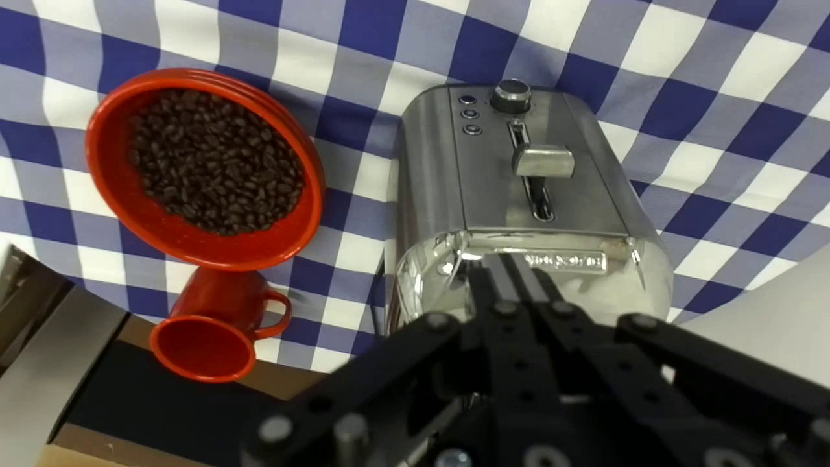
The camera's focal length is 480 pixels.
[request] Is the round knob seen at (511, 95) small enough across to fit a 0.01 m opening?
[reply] No
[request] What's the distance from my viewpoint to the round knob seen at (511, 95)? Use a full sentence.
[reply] The camera is separated from the round knob seen at (511, 95) by 310 mm.
